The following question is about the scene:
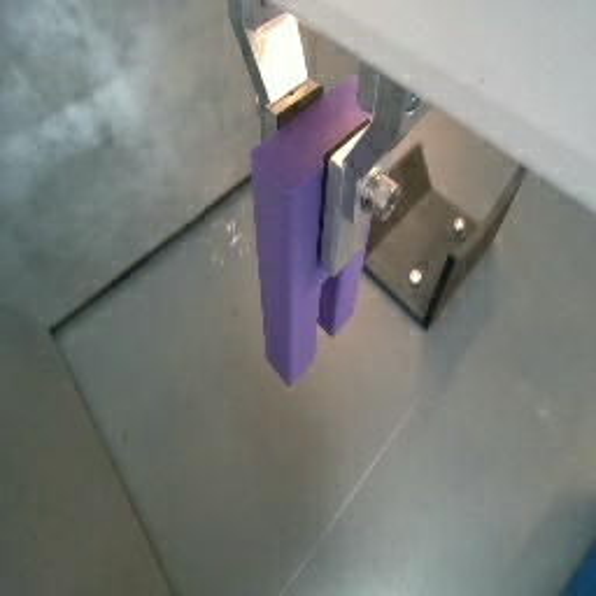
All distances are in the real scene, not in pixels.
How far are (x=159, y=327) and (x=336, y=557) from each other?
206 mm

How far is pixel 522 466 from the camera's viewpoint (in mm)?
273

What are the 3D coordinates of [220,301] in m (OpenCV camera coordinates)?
(-0.067, 0.001, 0.343)

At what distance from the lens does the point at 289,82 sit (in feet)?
0.423

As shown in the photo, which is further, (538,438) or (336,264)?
(538,438)

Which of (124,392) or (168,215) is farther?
(168,215)

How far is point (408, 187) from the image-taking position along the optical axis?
0.381 m

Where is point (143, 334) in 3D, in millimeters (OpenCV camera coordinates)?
(-133, 23, 326)

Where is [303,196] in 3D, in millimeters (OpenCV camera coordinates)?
(4, -25, 119)

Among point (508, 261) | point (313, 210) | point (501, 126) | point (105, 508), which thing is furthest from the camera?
point (508, 261)

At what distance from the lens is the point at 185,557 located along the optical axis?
24.7 centimetres

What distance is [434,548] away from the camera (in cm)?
24.9

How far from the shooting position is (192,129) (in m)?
0.376

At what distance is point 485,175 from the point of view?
0.421m

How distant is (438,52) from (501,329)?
12.35 inches

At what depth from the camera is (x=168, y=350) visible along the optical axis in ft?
1.047

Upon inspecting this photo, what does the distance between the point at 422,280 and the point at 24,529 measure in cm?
32.7

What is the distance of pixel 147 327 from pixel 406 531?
247 mm

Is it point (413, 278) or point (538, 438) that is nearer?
point (538, 438)

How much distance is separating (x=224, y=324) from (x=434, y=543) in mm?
210

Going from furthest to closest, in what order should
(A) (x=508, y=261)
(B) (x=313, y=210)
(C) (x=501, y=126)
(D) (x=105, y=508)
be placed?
1. (A) (x=508, y=261)
2. (D) (x=105, y=508)
3. (B) (x=313, y=210)
4. (C) (x=501, y=126)

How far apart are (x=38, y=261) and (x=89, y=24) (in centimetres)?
16.9

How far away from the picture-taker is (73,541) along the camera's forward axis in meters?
0.215
